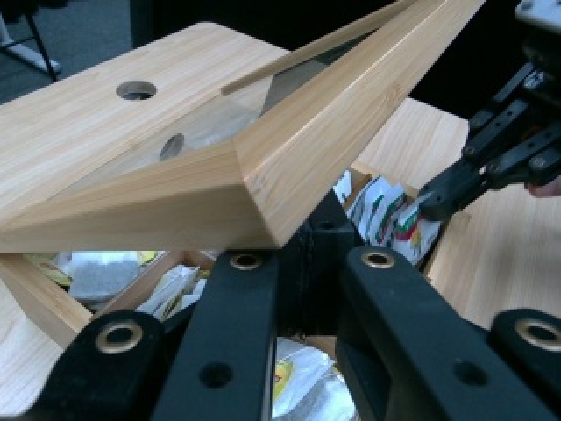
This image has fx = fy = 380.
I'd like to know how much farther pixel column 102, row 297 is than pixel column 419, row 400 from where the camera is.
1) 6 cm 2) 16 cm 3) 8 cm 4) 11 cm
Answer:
2) 16 cm
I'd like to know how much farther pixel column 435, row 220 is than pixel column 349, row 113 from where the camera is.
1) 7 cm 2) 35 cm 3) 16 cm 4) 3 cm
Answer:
3) 16 cm
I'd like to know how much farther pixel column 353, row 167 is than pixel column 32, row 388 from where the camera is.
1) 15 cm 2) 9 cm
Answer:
2) 9 cm
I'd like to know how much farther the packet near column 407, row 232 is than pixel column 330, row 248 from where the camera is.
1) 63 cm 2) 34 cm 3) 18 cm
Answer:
3) 18 cm
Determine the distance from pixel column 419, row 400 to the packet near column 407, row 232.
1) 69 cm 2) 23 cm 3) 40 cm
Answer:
2) 23 cm
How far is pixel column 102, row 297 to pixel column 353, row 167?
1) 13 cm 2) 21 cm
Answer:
2) 21 cm
